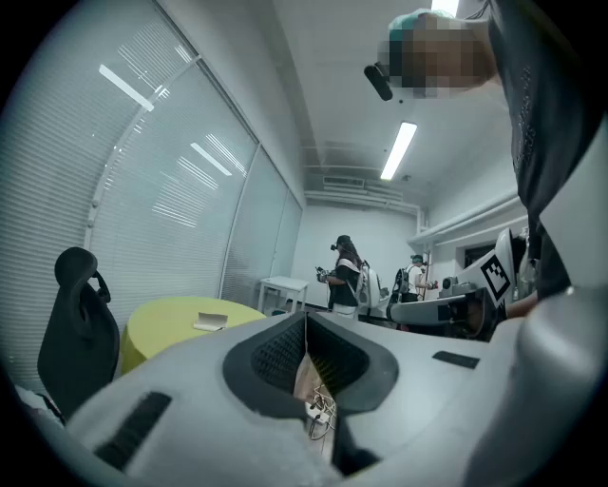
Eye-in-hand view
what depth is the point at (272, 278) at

The distance from the camera to the point at (272, 278) is 92.2 in.

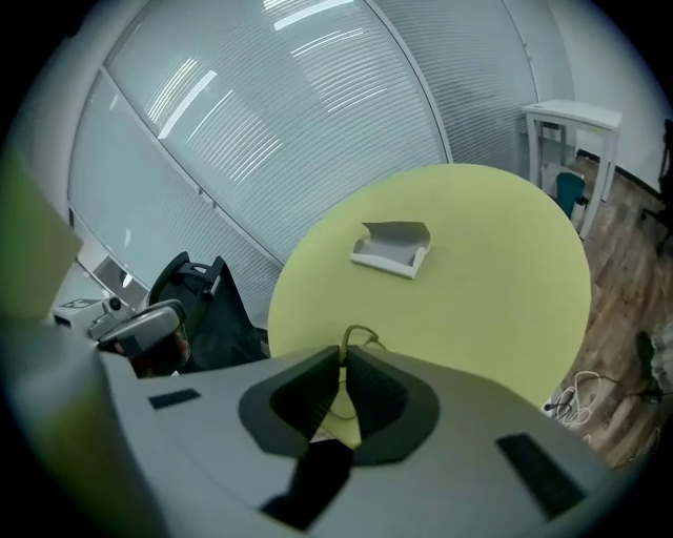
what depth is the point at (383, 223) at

The distance from the camera to the point at (383, 223) is 12.6 in.

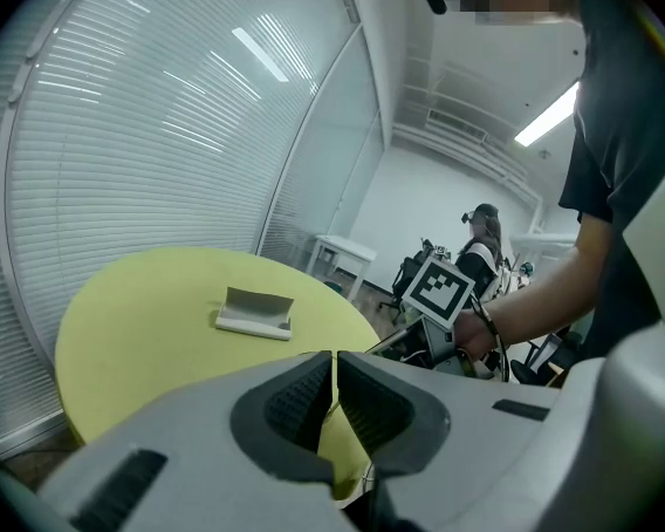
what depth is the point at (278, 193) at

The distance from the camera to the point at (278, 193) is 38.3 in.

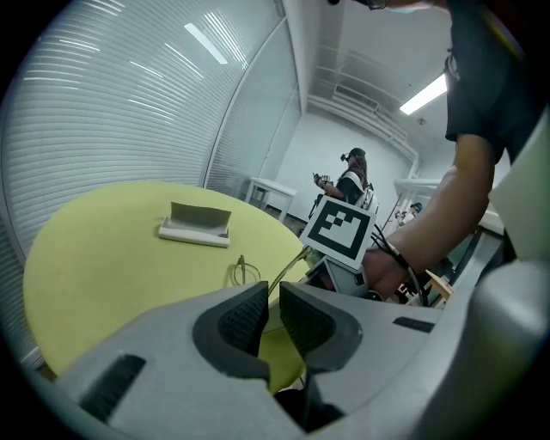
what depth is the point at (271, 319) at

The distance from the camera to the point at (271, 319) is 5.1 in.

